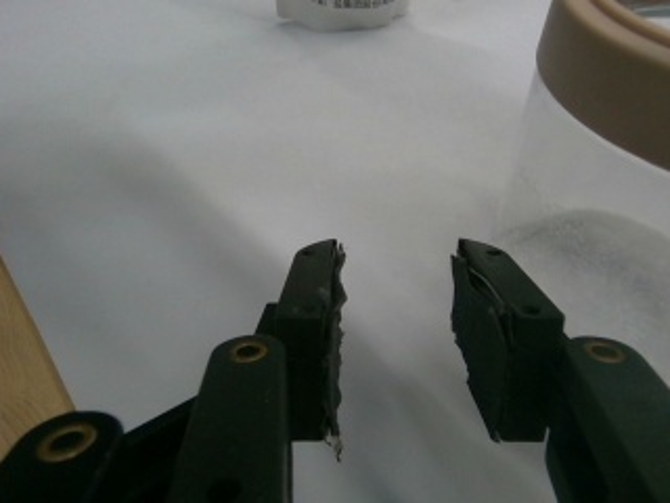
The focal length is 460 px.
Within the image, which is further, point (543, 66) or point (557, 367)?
point (543, 66)

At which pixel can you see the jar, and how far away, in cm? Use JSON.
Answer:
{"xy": [652, 275], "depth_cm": 8.9}

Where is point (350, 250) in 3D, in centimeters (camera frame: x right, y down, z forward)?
(0.6, 0.0, 17.0)

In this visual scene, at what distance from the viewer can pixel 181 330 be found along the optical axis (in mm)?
151

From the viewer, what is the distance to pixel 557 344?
0.071 meters

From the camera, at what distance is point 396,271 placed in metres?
0.162

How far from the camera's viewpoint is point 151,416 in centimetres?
12.5

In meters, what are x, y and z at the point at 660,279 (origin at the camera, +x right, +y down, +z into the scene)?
(0.066, 0.006, 0.088)

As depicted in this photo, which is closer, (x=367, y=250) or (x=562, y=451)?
(x=562, y=451)

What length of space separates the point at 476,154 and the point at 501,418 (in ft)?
0.497

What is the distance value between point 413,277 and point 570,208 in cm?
7.0

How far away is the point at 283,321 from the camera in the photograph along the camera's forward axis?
77 millimetres

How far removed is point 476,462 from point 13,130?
0.257 meters

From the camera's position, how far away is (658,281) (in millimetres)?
89

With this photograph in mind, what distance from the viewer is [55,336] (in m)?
0.153

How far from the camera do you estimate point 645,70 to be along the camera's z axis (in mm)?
68

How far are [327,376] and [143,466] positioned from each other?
0.030 meters

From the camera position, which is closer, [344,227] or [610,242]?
[610,242]
